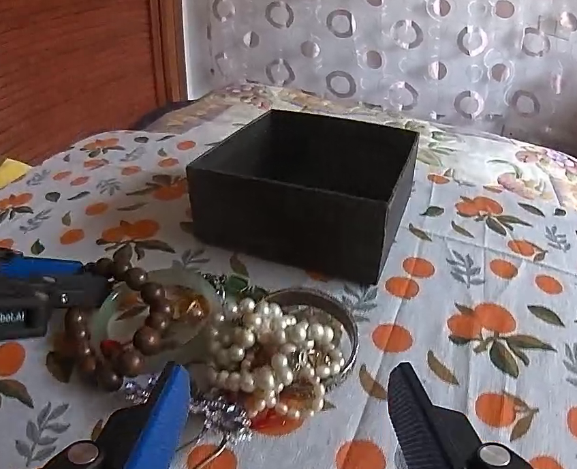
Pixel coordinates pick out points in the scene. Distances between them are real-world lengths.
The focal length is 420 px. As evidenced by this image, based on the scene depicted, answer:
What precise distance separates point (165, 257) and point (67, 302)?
9.0 cm

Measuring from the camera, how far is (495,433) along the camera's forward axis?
159 millimetres

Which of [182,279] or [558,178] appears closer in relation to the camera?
[182,279]

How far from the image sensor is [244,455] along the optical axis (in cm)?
15.6

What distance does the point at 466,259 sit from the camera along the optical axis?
268mm

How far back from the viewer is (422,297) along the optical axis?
0.237 m

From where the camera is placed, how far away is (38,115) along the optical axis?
34.44 inches

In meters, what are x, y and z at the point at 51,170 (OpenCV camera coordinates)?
(-0.255, -0.074, 0.399)

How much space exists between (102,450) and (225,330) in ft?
0.398

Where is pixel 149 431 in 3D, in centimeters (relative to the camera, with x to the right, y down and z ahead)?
(-3.0, 4.2, 7.9)

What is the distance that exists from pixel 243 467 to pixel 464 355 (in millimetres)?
125

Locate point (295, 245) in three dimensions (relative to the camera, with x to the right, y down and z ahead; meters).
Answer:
(0.004, 0.006, 0.250)

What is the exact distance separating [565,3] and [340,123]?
1.910 meters

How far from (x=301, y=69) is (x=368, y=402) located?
6.980ft

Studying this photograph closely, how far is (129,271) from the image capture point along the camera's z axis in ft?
0.738

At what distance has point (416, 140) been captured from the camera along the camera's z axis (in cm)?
29.2

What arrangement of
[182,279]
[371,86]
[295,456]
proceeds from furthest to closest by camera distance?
[371,86] > [182,279] > [295,456]

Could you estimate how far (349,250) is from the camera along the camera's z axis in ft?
0.773

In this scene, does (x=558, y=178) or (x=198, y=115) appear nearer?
(x=558, y=178)

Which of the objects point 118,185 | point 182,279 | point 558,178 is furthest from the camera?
point 558,178

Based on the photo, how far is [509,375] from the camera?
0.186 metres

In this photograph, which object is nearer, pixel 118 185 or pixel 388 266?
pixel 388 266

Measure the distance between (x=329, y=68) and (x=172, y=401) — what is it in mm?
2148
